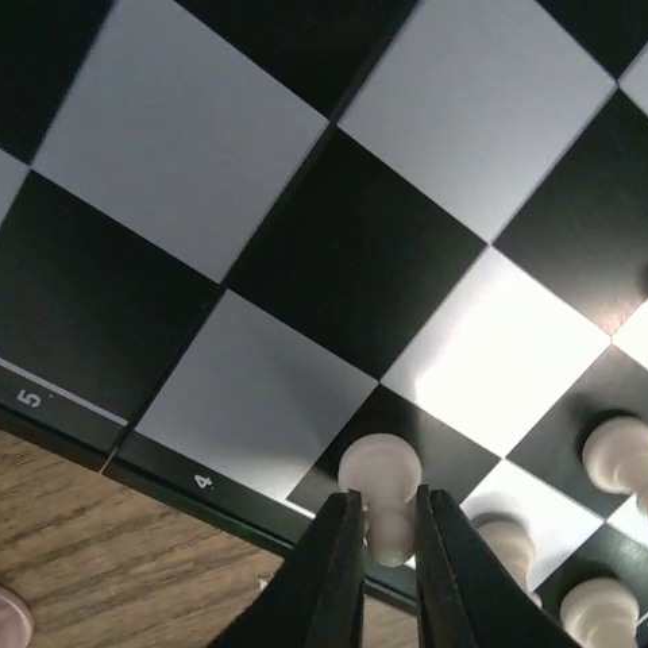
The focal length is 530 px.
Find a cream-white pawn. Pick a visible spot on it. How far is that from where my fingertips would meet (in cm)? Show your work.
Where the fingertips would meet: at (390, 521), depth ≈ 9.5 cm
Cream-white pawn: at (600, 610), depth ≈ 11.8 cm
Ahead = object depth - fingertip depth = 11.8 - 9.5 = 2.3 cm
Right of the fingertips ≈ 4.7 cm
Down from the fingertips ≈ 2.9 cm
Distance = sqrt(ahead^2 + right^2 + down^2) = sqrt(2.3^2 + 4.7^2 + 2.9^2) = 6.0 cm
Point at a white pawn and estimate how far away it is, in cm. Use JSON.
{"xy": [623, 452], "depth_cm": 10.3}
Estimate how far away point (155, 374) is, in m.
0.092
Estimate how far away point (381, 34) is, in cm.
7.6
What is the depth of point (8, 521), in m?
0.118
